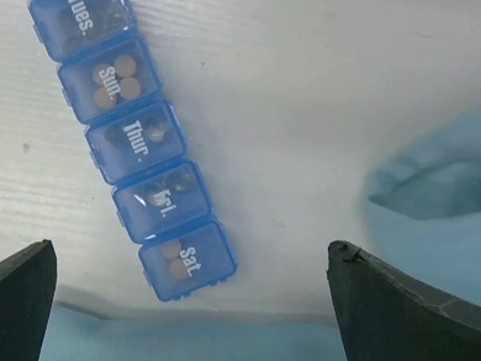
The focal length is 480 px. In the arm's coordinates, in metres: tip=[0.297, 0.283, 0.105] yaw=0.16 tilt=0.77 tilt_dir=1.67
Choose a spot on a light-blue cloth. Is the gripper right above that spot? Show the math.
Light-blue cloth: at (477, 212)
Going straight down, the gripper lands at: (184, 218)
Offset right in the picture ≈ 0.132 m
Offset up in the picture ≈ 0.001 m
Picture right, in the arm's axes = (cos(yaw), sin(yaw)) = (cos(0.16), sin(0.16)) = (0.987, 0.159)
Picture up, in the arm's axes = (-sin(yaw), cos(yaw)) = (-0.159, 0.987)
Move = offset right × picture right + offset up × picture up = 0.132 × (0.987, 0.159) + 0.001 × (-0.159, 0.987) = (0.130, 0.022) m
Goal = tip + move = (0.297, 0.283) + (0.130, 0.022) = (0.427, 0.305) m
Distance to move = √(0.130² + 0.022²) = 0.132 m
Lined up (within 0.02 m)? 0.132 ≥ 0.02, so no
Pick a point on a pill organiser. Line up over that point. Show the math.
Pill organiser: at (195, 259)
Going straight down, the gripper lands at: (184, 218)
Offset right in the picture ≈ 0.005 m
Offset up in the picture ≈ -0.019 m
Picture right, in the arm's axes = (cos(yaw), sin(yaw)) = (cos(0.16), sin(0.16)) = (0.987, 0.159)
Picture up, in the arm's axes = (-sin(yaw), cos(yaw)) = (-0.159, 0.987)
Move = offset right × picture right + offset up × picture up = 0.005 × (0.987, 0.159) + (-0.019) × (-0.159, 0.987) = (0.008, -0.018) m
Goal = tip + move = (0.297, 0.283) + (0.008, -0.018) = (0.305, 0.265) m
Distance to move = √(0.008² + (-0.018)²) = 0.01970 m
Lined up before moving (within 0.02 m)? 0.01970 < 0.02, so yes
